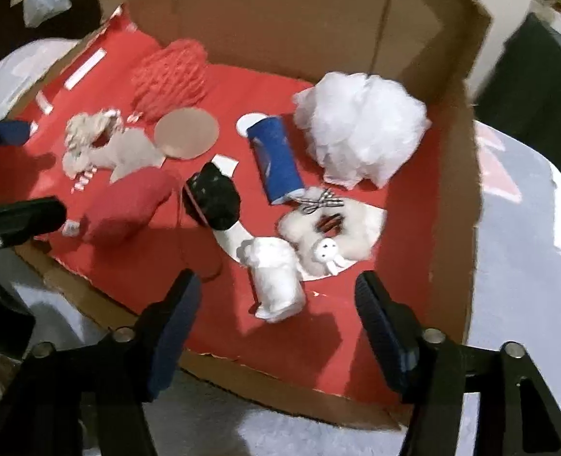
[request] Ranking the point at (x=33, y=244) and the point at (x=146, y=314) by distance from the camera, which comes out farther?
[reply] the point at (x=33, y=244)
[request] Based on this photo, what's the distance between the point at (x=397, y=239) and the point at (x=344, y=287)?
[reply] ~51 mm
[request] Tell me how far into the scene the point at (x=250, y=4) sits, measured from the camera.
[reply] ~213 mm
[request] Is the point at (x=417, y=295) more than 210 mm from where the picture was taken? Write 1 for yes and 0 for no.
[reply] 0
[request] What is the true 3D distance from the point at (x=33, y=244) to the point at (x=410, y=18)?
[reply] ~342 mm
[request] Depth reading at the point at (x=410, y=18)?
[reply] ~176 mm
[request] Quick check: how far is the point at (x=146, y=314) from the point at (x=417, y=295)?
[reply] ~145 mm
